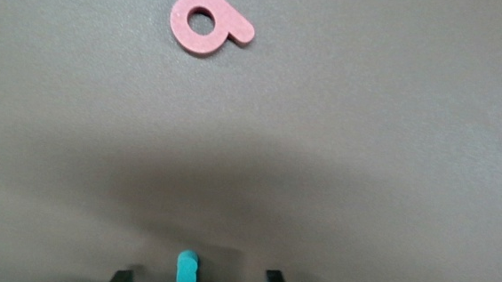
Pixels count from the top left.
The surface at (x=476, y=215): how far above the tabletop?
It's 0mm up.
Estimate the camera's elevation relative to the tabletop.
It's 154mm up.
